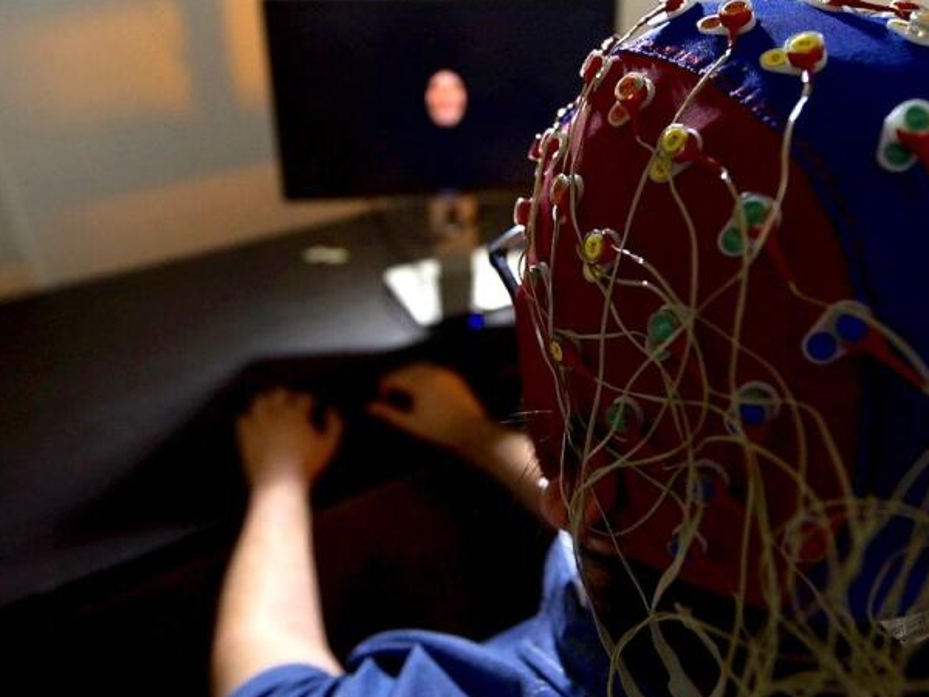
(1) is the monitor stand more distant from the lens than the spot at (700, 378)
(Y/N)
Solution: Y
(2) Distance, the spot at (700, 378) to the computer monitor @ (421, 82)?
Solution: Approximately 0.90 m.
(3) Depth of the computer monitor from the viewer?
Solution: I'd say 1.43 m.
(4) How far off is the spot at (369, 130) from whoever took this picture?
Solution: It's roughly 1.45 m from the lens.
(5) What's the camera depth reading for the spot at (479, 166)?
Solution: Roughly 1.50 m.
(6) I'd like the distance from the camera to the spot at (437, 584).
Solution: 1.51 m from the camera.
